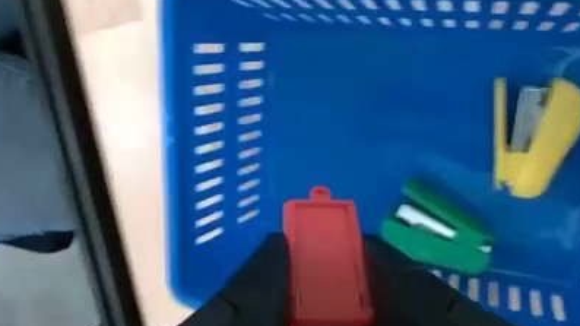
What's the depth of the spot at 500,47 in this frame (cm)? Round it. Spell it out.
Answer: Sixteen centimetres.
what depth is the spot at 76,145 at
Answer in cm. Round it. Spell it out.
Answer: Twenty-four centimetres.
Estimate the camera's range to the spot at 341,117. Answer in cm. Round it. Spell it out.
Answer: Nineteen centimetres.
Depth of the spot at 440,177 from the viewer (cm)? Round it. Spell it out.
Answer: Eighteen centimetres.
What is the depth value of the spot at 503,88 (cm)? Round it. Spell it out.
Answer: Sixteen centimetres.
